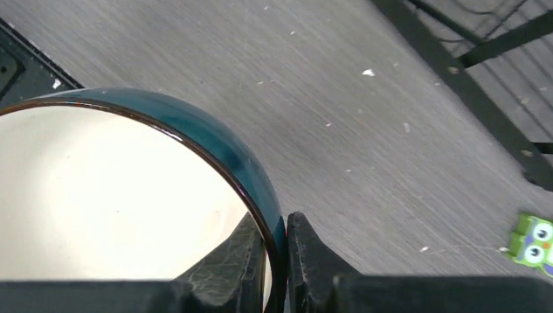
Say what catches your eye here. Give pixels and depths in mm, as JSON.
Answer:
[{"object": "green owl toy", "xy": [551, 246], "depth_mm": 351}]

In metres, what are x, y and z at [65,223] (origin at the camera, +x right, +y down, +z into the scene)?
(-0.083, 0.026, 0.149)

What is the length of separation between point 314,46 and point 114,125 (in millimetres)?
267

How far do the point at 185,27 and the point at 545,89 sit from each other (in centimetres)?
35.3

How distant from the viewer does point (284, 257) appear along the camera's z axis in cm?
11.1

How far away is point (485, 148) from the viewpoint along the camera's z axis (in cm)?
36.7

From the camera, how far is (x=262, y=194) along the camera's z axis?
0.366 feet

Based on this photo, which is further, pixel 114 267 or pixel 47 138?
pixel 114 267

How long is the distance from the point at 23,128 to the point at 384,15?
31.1 centimetres

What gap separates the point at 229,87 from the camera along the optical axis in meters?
0.375

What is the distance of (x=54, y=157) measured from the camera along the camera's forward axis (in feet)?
0.454

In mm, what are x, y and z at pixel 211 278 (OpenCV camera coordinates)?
(-14, 26, 81)

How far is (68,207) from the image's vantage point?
0.486 feet

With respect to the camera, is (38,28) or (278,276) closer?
(278,276)

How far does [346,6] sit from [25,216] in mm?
322

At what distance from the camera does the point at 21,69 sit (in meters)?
0.379

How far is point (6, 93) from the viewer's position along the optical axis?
383 millimetres

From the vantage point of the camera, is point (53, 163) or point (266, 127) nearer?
point (53, 163)
